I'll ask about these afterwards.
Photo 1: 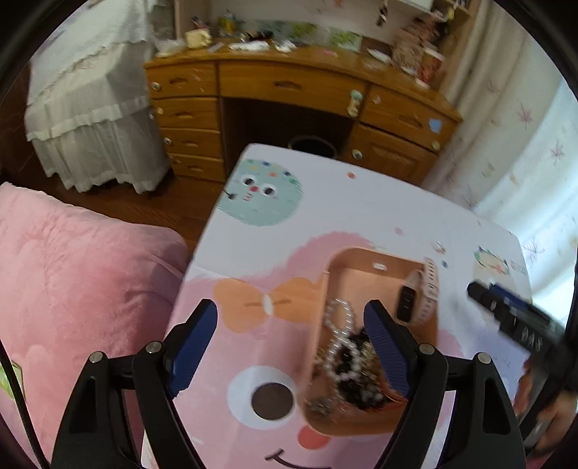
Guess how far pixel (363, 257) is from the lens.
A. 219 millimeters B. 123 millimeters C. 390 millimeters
A.
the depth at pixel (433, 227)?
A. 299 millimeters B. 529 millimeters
A.
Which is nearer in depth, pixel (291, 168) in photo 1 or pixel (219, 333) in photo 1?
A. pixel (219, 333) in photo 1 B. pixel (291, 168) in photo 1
A.
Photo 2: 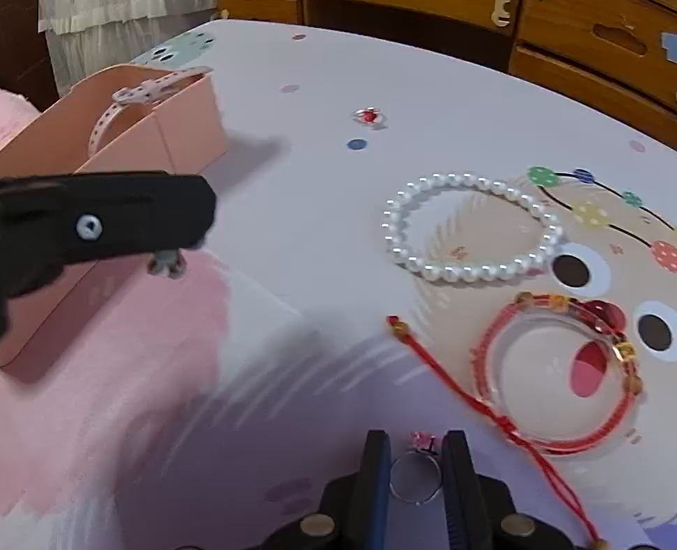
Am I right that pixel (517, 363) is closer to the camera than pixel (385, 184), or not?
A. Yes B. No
A.
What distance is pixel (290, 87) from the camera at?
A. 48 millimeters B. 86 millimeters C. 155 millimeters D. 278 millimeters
D.
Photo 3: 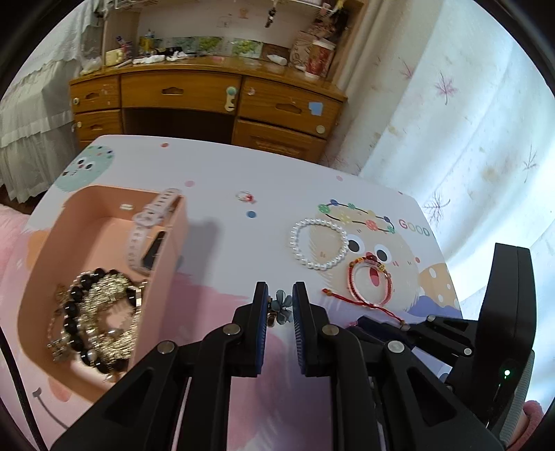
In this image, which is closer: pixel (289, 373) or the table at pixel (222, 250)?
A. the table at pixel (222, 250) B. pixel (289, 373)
B.
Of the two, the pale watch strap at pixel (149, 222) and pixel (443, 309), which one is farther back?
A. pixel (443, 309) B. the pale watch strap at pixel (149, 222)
A.
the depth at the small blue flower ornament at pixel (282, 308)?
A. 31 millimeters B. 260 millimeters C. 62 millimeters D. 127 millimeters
D.
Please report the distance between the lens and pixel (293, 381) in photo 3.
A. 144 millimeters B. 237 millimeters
A.
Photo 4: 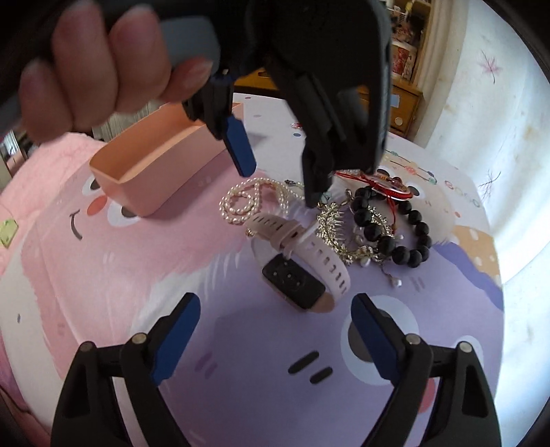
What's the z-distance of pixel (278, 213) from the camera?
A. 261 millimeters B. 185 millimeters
B.
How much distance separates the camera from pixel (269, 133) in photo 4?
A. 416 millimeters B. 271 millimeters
B.
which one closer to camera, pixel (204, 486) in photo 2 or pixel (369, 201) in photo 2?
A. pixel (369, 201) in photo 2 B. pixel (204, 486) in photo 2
B.
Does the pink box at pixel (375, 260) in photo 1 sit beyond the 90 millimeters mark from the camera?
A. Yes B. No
A.
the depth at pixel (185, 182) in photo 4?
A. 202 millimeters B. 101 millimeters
A.
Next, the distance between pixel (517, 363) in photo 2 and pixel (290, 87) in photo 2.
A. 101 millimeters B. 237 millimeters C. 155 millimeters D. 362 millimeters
B.
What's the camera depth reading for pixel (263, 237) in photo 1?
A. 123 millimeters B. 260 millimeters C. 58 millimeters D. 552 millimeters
B.
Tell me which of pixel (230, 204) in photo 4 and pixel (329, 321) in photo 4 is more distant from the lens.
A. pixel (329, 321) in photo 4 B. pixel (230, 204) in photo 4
B.
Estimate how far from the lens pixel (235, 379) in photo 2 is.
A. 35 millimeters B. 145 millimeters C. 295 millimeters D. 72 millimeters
B.
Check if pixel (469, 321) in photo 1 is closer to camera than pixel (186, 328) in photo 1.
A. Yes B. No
B.
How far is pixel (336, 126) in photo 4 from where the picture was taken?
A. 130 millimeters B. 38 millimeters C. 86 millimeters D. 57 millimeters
C.
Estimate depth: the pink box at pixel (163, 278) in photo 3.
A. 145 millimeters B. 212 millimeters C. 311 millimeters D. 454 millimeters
A.
